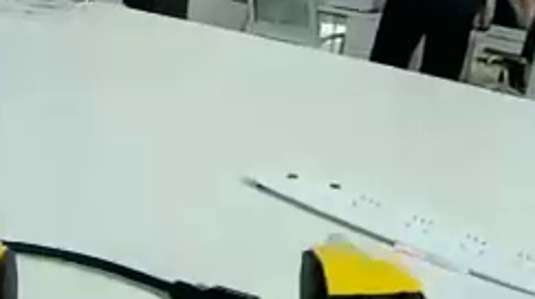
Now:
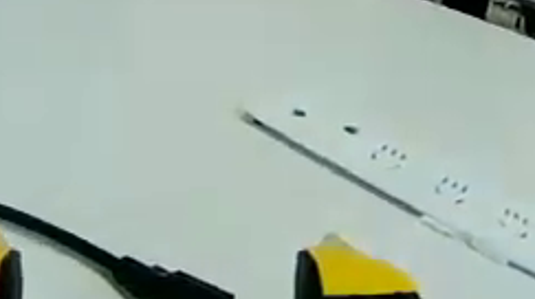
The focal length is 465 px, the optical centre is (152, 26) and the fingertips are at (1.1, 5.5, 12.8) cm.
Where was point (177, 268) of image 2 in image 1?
[215, 284]
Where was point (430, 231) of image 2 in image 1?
[402, 254]
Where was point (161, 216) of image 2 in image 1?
[173, 256]
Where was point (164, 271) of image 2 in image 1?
[205, 287]
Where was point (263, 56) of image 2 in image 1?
[258, 131]
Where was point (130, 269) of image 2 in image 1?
[179, 287]
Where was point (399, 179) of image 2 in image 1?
[376, 219]
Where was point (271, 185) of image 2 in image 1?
[273, 230]
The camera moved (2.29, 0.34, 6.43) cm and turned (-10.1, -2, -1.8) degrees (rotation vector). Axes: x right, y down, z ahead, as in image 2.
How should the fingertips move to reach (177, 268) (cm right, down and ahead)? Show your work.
Same point in image 1: (215, 284)
Lens distortion: too large to triangulate
Depth: about 15.3 cm
Right of the camera: about 0.9 cm
Down from the camera: about 8.8 cm
Offset = (right, down, depth) - fingertips = (0.9, 8.8, 15.3) - (1.1, 5.5, 12.8) = (-0.2, 3.3, 2.5) cm
Between the fingers? no
